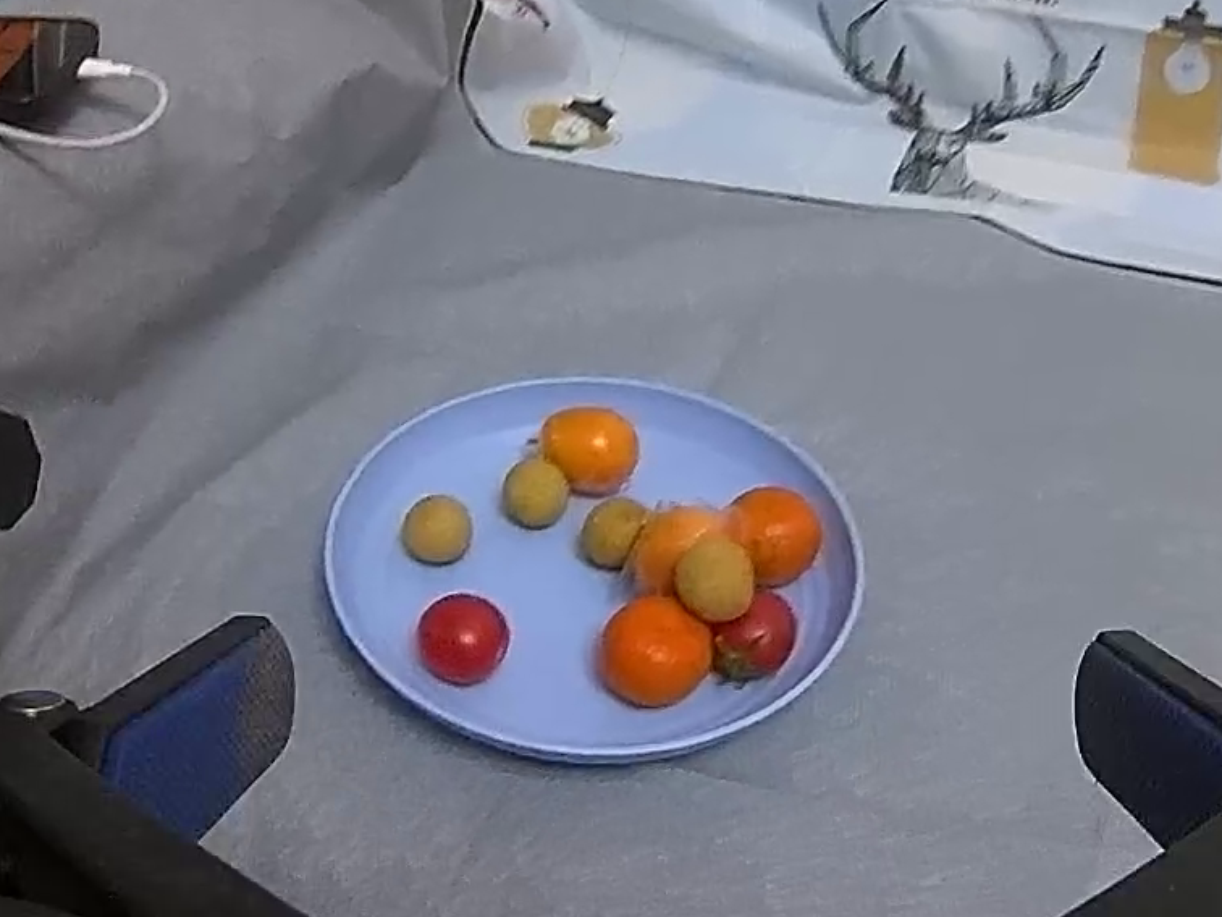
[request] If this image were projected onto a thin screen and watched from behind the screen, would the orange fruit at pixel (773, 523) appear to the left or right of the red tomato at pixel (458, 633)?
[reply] left
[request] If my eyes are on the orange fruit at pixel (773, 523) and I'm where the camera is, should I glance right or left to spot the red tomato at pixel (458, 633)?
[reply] left
